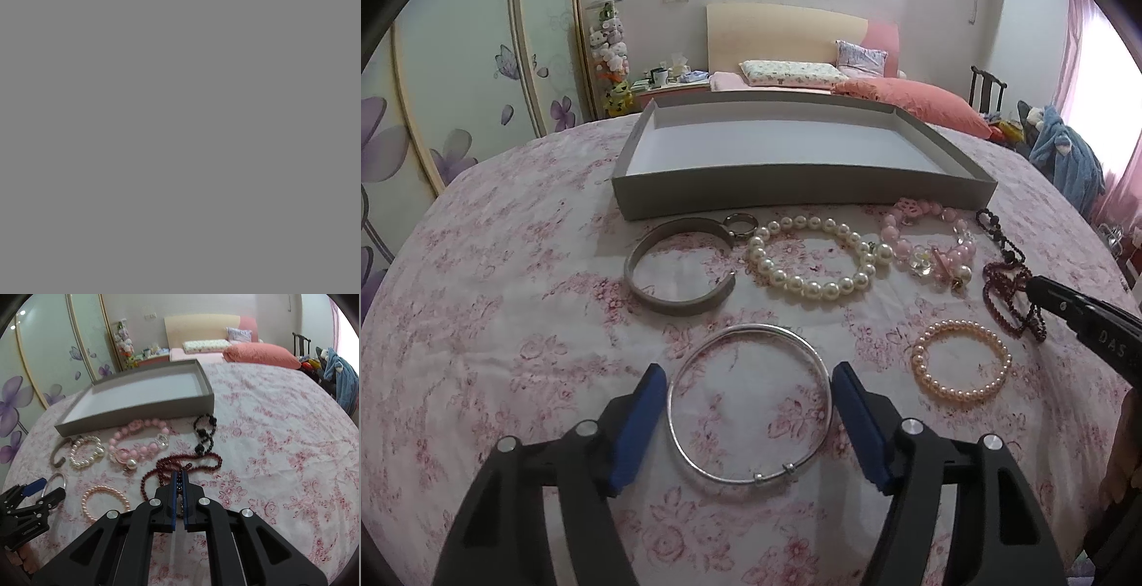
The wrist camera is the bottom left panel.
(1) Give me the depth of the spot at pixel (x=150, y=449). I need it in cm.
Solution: 17
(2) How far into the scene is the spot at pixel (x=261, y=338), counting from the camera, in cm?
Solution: 160
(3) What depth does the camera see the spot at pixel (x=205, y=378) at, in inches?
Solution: 9
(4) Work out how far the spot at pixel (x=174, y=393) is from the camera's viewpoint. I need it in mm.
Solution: 262
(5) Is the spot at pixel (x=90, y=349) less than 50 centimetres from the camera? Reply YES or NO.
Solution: NO.
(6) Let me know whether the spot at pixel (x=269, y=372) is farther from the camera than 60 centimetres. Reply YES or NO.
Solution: NO.
